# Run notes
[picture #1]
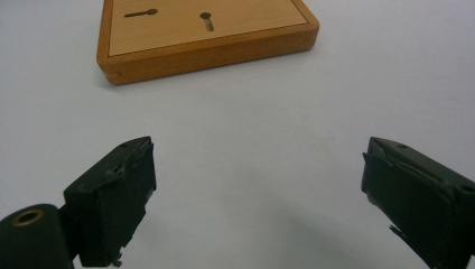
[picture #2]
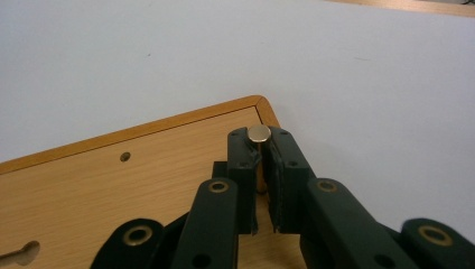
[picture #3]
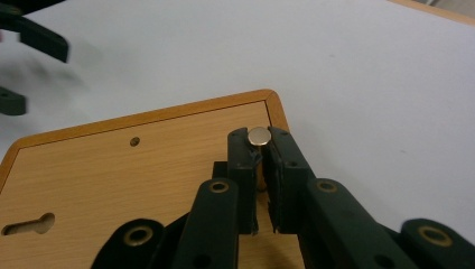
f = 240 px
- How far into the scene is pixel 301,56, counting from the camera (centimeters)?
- 24.0 centimeters
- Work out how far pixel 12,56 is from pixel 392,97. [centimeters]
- 38.7 centimeters
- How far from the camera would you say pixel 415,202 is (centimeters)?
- 14.8 centimeters
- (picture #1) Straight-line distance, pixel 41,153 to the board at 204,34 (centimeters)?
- 14.1 centimeters
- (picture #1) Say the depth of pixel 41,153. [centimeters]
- 15.9 centimeters
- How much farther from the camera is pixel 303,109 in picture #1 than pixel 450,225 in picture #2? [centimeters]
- 6.2 centimeters
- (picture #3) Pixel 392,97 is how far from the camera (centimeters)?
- 20.0 centimeters
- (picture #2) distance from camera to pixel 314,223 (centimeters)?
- 6.8 centimeters
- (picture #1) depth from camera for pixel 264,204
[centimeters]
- 13.7 centimeters
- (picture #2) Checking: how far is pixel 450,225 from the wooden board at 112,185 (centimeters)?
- 15.6 centimeters
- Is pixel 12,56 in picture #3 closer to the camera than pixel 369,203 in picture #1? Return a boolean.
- false
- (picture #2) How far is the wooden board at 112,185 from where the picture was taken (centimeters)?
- 10.7 centimeters
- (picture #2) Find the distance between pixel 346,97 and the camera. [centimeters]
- 16.5 centimeters
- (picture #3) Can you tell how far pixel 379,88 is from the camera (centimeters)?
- 20.7 centimeters
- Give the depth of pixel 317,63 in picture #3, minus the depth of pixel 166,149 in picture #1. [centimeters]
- 7.4 centimeters
